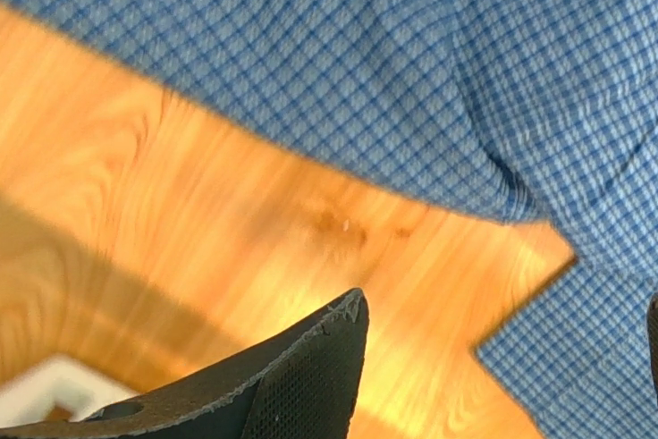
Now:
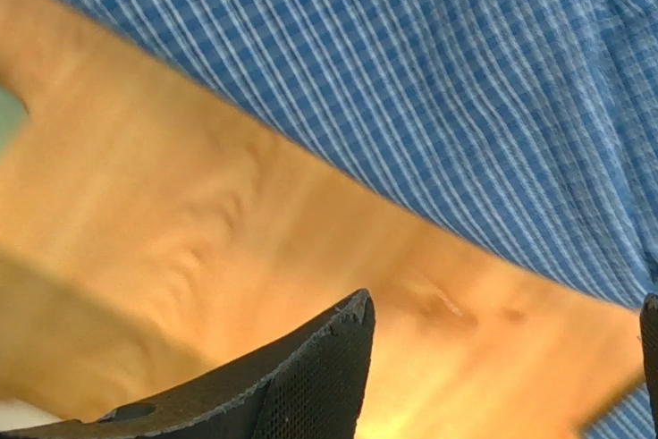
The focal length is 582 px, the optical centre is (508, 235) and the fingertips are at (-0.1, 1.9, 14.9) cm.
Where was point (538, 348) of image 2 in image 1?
[427, 264]
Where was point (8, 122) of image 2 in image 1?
out of view
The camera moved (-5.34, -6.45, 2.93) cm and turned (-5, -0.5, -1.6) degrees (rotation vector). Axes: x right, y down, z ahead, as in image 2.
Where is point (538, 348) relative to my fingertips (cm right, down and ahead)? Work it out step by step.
Match in image 1: (427, 264)
Lens distortion: small
Corrected for the turn = (427, 264) rotated by (5, 0.5, 1.6) degrees = (432, 211)
Parallax in y = 211 − 348 = -137 px
Pixels from centre = 211 − 235 = -24 px
Depth = (focal length × move down − pixels from centre × move ahead) / parallax = (582 × (-6.45) − (-24) × 2.93) / (-137) = (-3753.9 − (-70.32)) / (-137) = -3683.58 / (-137) = 26.9 cm
Right of the camera = (x − centre x) × depth / focal length = (538 − 508) × 26.9 / 582 = 1.4 cm
Down from the camera = (y − centre y) × depth / focal length = (348 − 235) × 26.9 / 582 = 5.2 cm
From the fingertips = (right, down, depth) − fingertips = (1.4, 5.2, 26.9) − (-0.1, 1.9, 14.9) = (1.5, 3.3, 12.0) cm
Would closing now pinch that exact spot? no
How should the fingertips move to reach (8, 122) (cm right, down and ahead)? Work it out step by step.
Match in image 1: out of view, so can't triangulate
Depth by eye ≈ 18.7 cm
Right of the camera ≈ -16.3 cm
Down from the camera ≈ -3.7 cm
From the fingertips = (right, down, depth) − fingertips = (-16.3, -3.7, 18.7) − (-0.1, 1.9, 14.9) = (-16.2, -5.6, 3.8) cm
Would closing now pinch that exact spot? no
